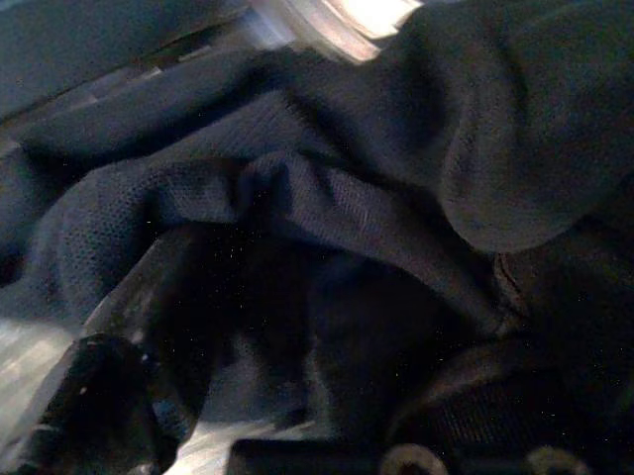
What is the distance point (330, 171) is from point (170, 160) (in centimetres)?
3.3

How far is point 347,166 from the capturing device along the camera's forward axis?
0.276 ft

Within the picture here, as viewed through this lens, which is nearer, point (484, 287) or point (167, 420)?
point (167, 420)

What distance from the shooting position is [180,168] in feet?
0.23

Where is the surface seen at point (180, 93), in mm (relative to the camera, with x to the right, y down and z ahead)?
(-29, -29, 84)

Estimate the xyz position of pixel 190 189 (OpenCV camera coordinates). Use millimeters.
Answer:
(-22, -8, 70)

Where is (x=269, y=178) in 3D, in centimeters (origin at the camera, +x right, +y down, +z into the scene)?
(-1.0, -1.1, 8.2)

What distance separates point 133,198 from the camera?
2.68 inches

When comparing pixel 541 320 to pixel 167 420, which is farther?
pixel 541 320

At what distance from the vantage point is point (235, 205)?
76mm

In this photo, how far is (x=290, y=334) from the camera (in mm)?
89

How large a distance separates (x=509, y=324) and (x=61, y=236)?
92 millimetres

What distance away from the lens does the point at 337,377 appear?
0.09 metres

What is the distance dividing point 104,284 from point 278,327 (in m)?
0.04

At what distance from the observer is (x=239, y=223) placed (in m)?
0.08

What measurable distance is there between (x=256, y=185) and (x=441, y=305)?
0.05 metres

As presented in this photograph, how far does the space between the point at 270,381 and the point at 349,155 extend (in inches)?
2.06

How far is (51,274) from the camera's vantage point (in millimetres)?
80

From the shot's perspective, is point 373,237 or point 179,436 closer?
point 179,436

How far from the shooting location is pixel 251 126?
81 mm
